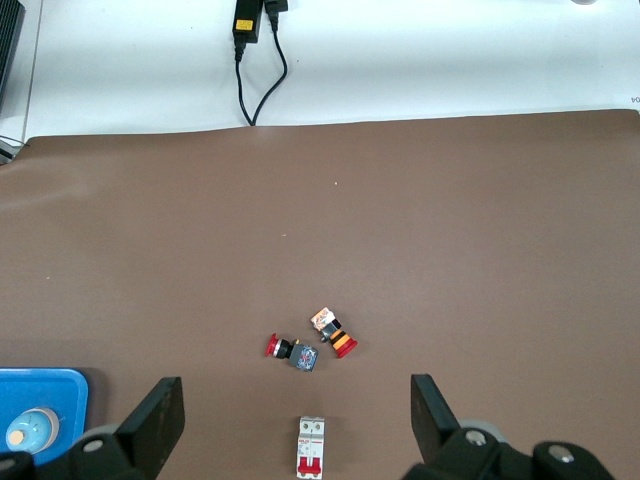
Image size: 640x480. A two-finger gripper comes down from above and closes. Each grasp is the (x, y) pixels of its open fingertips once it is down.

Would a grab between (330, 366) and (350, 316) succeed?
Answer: Yes

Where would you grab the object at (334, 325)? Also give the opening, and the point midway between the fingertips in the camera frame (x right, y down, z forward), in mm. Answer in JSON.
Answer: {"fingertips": [[319, 344], [346, 320]], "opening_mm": 56, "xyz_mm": [17, 145, 617]}

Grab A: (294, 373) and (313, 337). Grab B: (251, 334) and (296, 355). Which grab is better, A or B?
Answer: A

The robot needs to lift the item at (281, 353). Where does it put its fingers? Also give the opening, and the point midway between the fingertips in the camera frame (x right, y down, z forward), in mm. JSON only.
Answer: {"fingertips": [[287, 368], [300, 332]], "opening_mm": 58, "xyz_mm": [-45, 172, 612]}

